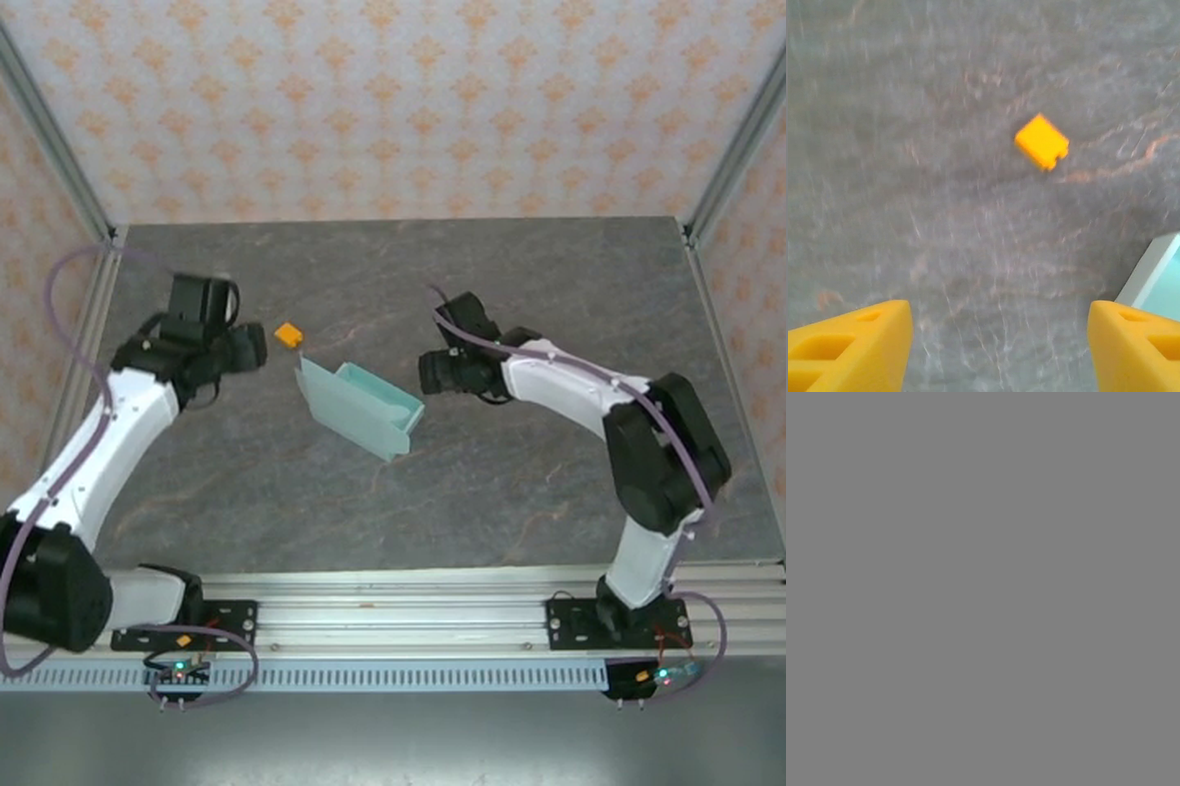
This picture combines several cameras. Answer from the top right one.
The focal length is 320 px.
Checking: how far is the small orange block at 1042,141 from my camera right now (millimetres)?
Its depth is about 285 millimetres.
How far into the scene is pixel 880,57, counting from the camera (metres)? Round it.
Pixel 880,57 sits about 0.32 metres away.
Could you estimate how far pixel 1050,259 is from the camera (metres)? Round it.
About 0.28 metres from the camera.
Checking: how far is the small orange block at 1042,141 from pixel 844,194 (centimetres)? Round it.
About 18 centimetres, straight-line.
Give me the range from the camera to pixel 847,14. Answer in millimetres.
Its depth is about 329 millimetres.
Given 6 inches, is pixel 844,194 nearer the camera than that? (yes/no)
No
